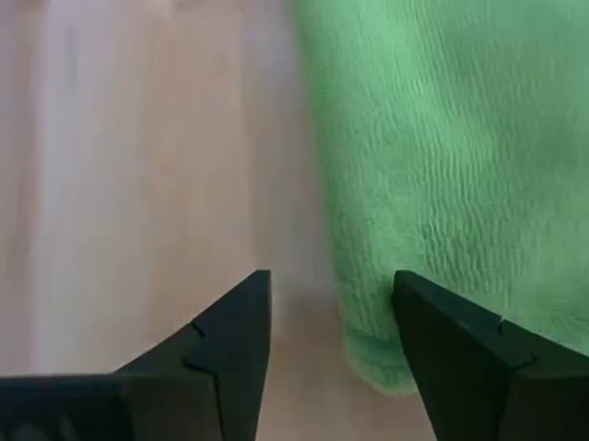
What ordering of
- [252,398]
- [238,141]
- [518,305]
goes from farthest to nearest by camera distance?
[238,141], [518,305], [252,398]

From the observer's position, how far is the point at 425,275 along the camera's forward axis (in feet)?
0.383

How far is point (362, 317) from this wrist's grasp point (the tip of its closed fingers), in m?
0.012

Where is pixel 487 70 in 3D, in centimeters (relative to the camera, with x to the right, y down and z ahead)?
(6.4, -5.0, 12.9)

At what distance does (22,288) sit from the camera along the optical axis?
0.151 m

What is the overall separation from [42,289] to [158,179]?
0.060 metres

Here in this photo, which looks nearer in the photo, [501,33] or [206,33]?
[501,33]

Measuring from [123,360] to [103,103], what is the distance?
0.101m

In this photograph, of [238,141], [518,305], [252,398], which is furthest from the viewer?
[238,141]

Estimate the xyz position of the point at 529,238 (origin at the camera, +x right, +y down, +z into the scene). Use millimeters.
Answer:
(69, 5, 114)

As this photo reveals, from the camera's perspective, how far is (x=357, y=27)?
13.2 cm

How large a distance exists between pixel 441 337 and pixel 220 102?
0.119 m

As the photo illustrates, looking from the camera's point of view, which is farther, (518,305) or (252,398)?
(518,305)

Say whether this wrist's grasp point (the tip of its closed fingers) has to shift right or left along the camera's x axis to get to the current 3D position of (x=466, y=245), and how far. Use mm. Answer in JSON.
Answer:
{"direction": "right", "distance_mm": 38}

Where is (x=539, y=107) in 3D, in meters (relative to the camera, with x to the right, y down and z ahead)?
(0.078, -0.036, 0.123)

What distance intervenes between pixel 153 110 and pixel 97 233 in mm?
52

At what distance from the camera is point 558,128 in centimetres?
12.1

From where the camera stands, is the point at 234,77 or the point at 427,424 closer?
the point at 427,424

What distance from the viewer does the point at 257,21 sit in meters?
0.161

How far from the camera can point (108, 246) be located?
15.0 cm

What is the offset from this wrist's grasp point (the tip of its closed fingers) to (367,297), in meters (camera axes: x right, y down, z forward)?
(0.008, 0.003, 0.005)

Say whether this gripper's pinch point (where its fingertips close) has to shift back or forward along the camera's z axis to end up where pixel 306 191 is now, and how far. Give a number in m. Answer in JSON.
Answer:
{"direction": "forward", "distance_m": 0.035}

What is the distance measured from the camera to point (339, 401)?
0.129 m

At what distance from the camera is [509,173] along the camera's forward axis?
0.120 m

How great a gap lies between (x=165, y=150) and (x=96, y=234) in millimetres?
41

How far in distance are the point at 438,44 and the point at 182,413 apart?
13.6 centimetres

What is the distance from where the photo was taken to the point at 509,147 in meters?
0.122
